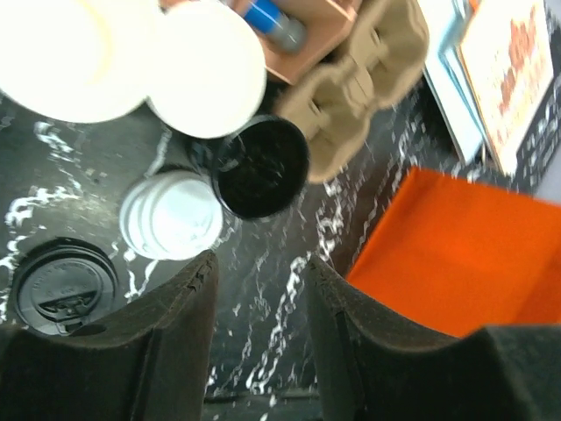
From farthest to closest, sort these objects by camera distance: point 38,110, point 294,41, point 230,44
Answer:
point 294,41 > point 230,44 > point 38,110

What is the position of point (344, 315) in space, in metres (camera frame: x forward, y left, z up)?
(0.085, -0.014, -0.023)

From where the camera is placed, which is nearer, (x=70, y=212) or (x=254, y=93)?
(x=254, y=93)

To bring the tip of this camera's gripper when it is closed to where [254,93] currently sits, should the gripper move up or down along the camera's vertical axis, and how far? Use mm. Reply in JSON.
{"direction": "up", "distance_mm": 106}

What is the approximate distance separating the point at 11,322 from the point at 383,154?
0.469 m

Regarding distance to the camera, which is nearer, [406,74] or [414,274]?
[406,74]

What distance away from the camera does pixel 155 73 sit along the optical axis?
0.671ft

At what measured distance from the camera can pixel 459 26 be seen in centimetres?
46.0

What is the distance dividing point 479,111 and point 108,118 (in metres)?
0.490

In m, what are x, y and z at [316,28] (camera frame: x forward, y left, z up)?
(0.354, -0.034, 0.169)

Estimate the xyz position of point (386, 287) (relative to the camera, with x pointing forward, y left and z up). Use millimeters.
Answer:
(520, -143, -105)

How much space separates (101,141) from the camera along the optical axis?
33.2cm

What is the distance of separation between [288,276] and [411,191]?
0.216 m

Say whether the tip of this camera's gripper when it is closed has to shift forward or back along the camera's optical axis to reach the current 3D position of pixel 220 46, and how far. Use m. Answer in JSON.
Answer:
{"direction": "forward", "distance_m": 0.107}

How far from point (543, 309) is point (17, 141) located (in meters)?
0.504

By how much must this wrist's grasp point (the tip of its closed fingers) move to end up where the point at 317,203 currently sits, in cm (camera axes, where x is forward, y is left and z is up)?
(34.1, -5.6, 2.9)

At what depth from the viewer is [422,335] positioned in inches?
2.82

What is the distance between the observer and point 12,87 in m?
0.172

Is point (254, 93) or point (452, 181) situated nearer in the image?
point (254, 93)

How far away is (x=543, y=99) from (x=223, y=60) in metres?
0.676

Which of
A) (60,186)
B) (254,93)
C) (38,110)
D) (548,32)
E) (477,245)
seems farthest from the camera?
(548,32)

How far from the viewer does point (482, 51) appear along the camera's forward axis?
18.94 inches

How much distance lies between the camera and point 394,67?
43.1cm

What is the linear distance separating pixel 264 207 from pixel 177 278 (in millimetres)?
229

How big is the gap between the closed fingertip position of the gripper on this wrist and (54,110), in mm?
130

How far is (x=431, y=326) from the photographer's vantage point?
459mm

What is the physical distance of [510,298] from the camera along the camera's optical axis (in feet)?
1.330
